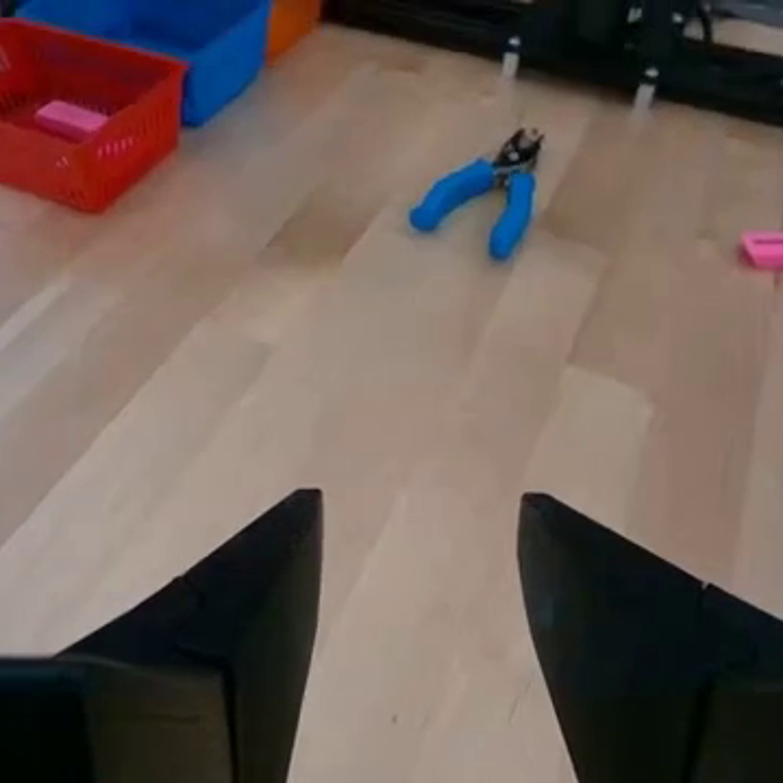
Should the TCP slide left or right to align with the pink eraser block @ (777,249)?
Right
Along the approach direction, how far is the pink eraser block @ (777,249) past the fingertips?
32.9 cm
